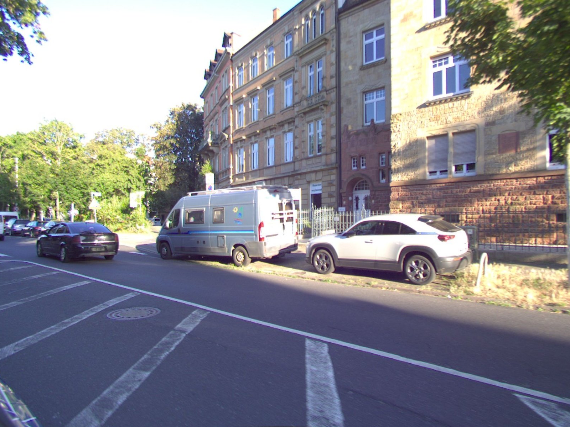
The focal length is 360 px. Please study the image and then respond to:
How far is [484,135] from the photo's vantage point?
1487cm

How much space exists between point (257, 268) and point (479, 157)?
34.9ft

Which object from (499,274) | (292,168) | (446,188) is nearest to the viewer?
(499,274)

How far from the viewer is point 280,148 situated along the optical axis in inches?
1046

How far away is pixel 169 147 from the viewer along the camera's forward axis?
48.4m

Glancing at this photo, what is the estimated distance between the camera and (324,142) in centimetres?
2243

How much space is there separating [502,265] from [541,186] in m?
5.79

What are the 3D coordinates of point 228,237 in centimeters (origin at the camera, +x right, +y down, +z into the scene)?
(-186, 76, 1171)

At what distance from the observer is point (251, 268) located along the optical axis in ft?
36.3

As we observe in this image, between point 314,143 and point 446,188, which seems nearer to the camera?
point 446,188

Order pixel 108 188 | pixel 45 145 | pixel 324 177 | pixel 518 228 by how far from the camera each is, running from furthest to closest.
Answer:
pixel 45 145 > pixel 108 188 > pixel 324 177 > pixel 518 228

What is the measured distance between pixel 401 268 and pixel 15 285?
8517 mm

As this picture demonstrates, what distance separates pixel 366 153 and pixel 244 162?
13.4m

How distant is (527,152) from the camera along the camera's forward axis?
1387cm

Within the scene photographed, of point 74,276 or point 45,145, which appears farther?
point 45,145

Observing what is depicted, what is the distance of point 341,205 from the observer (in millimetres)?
21564

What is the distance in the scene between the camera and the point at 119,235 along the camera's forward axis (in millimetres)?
12357

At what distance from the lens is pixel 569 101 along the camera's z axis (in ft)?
21.4

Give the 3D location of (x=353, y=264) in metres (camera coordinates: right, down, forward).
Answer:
(1.79, 1.30, 9.31)

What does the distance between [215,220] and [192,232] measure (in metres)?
1.28

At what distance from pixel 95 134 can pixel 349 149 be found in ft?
183

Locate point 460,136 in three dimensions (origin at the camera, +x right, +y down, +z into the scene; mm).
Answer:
(7679, -3288, 15655)

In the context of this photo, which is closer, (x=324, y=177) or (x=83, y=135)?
(x=324, y=177)
